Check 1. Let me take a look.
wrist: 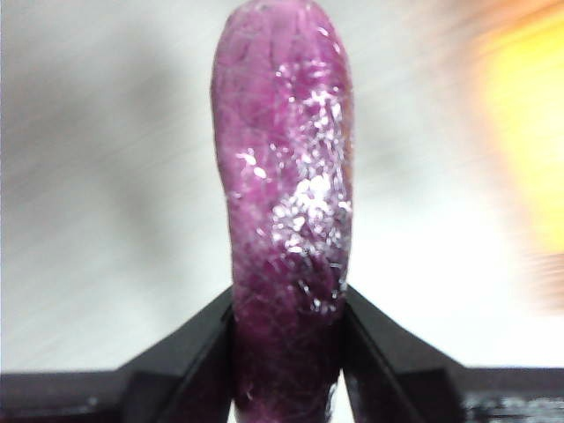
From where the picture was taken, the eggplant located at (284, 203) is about 8 centimeters away.
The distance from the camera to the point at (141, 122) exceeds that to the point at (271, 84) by 19 centimeters.
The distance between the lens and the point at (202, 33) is 29 centimeters.
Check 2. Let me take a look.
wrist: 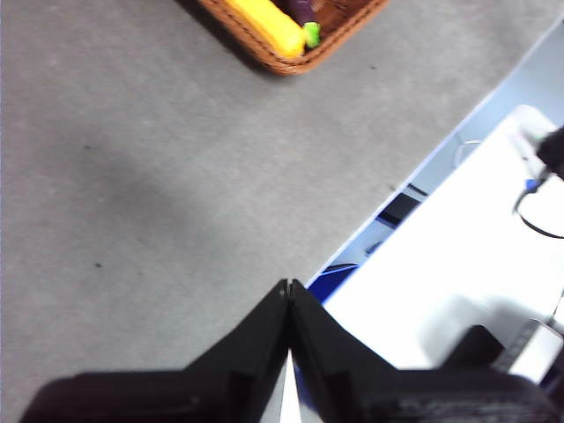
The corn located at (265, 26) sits 45 centimeters from the camera.
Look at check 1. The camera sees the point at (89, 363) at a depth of 24 centimeters.
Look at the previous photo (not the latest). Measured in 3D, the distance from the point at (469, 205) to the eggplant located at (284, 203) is 31 centimeters.
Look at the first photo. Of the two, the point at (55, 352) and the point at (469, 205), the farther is the point at (469, 205).
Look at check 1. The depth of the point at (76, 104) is 26 centimeters.
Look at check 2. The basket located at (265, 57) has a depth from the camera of 42 centimeters.
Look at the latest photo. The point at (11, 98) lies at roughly 40 centimeters from the camera.
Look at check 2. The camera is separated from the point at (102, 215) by 39 centimeters.
